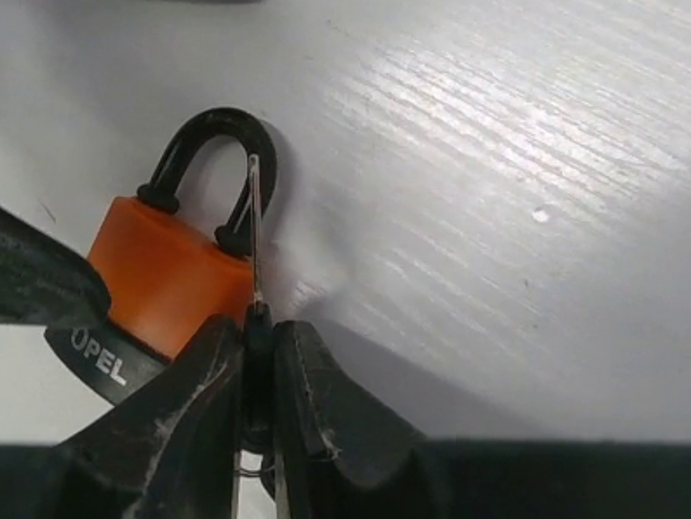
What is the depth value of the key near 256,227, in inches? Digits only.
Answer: 6.1
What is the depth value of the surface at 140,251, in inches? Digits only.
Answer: 6.0
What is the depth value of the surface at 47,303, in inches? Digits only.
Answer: 3.8
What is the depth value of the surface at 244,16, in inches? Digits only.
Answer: 6.5
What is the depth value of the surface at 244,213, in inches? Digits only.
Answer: 6.1
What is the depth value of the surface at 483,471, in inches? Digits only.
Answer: 1.3
